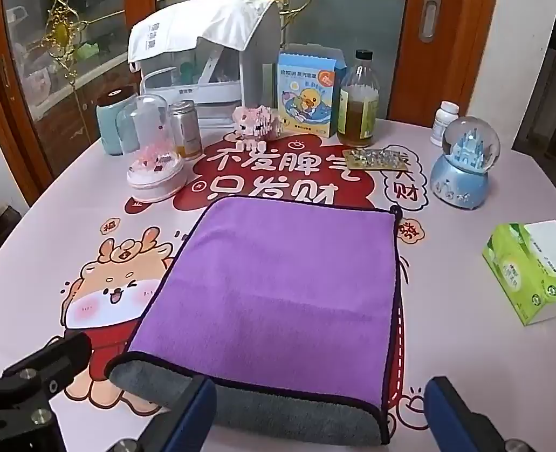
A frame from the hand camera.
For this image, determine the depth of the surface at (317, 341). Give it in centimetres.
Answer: In this image, the depth of the surface at (317, 341) is roughly 33.1cm.
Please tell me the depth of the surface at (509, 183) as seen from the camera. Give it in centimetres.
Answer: The surface at (509, 183) has a depth from the camera of 57.3cm.
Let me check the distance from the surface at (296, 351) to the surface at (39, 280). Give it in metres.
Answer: The vector from the surface at (296, 351) to the surface at (39, 280) has a length of 0.425m.
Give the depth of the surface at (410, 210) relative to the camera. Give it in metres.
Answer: In camera coordinates, the surface at (410, 210) has a depth of 0.495m.
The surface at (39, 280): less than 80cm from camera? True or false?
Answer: True
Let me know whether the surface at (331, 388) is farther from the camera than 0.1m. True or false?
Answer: True
